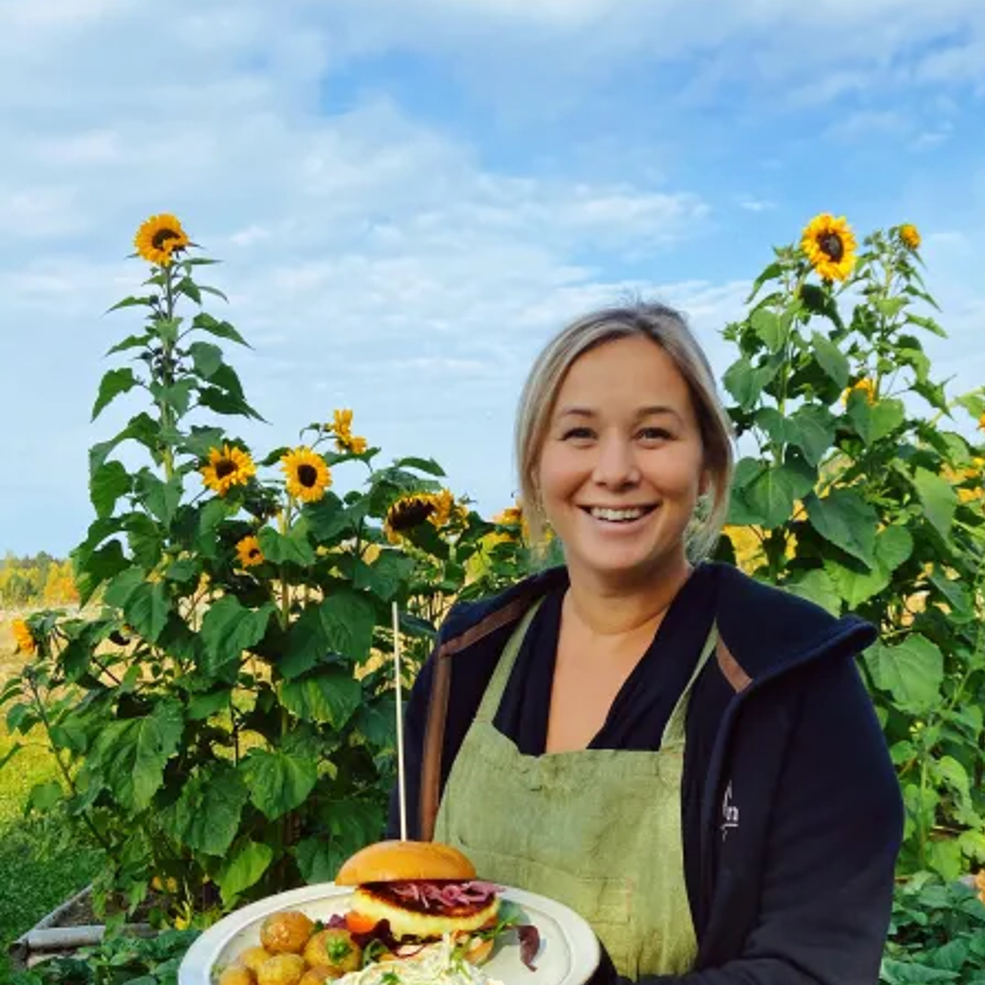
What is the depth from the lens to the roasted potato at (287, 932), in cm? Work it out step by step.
Edge pixels: (260, 932), (312, 932)
Real span across the line of sight ≈ 6.9 cm
Span in the image = 312 − 260 = 52 px
Focal length ≈ 1330 px
Depth = focal length × real span ÷ span in the image = 1330 × 6.9 ÷ 52 = 176.5 cm
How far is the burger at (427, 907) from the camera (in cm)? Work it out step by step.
Edge pixels: (337, 885), (496, 886)
Real span across the line of sight ≈ 19.7 cm
Span in the image = √((496 − 337)² + (886 − 885)²) = 159 px
Depth = focal length × real span ÷ span in the image = 1330 × 19.7 ÷ 159 = 164.8 cm
